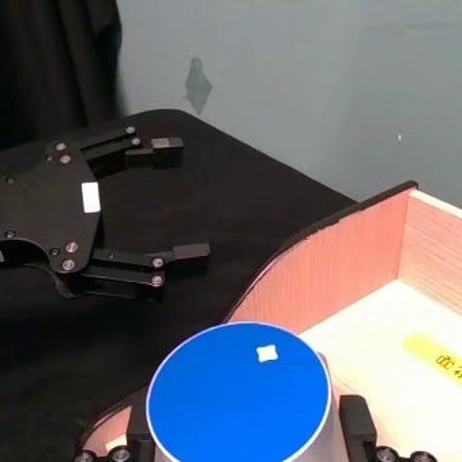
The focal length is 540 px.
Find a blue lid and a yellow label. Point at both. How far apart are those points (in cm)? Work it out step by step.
Blue lid: pixel (237, 401), depth ≈ 13.5 cm
Yellow label: pixel (423, 346), depth ≈ 24.8 cm
Offset in the image plane ≈ 8.9 cm
Depth offset = 24.8 - 13.5 = 11.3 cm
Distance = √(offset in the image plane² + depth offset²) = √(8.9² + 11.3²) = 14.4 cm
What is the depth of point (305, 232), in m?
0.236
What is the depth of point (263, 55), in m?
0.570
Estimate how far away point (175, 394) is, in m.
0.139
